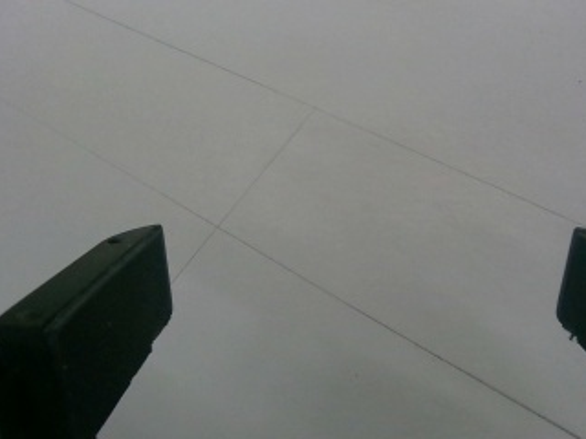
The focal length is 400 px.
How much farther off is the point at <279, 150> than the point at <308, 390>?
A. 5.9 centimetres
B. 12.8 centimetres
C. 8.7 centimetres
A
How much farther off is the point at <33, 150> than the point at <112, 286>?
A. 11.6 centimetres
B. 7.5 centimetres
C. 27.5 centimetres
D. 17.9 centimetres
D
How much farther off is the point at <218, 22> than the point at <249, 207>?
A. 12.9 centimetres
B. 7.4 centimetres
B
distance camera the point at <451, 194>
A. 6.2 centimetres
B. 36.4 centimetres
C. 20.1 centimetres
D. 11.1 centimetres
C
